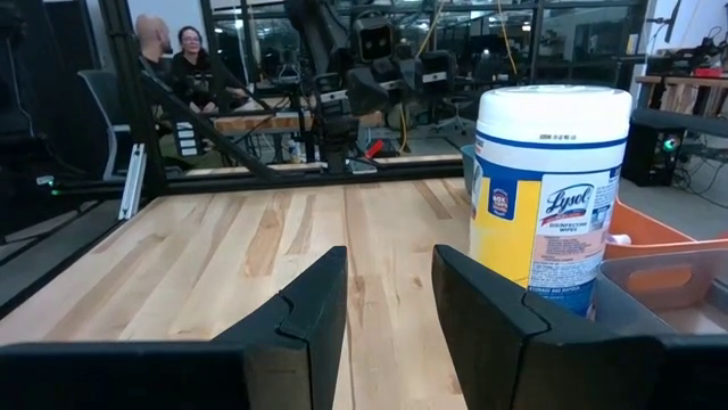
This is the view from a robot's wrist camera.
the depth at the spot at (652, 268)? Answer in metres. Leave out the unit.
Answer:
0.322
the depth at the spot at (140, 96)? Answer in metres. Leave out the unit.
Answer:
0.665
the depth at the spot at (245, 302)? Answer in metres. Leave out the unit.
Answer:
0.399
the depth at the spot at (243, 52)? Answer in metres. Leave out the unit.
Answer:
3.486
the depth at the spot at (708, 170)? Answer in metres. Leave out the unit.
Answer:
3.008
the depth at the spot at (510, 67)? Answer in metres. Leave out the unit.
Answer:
4.142
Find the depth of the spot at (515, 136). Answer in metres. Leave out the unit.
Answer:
0.189
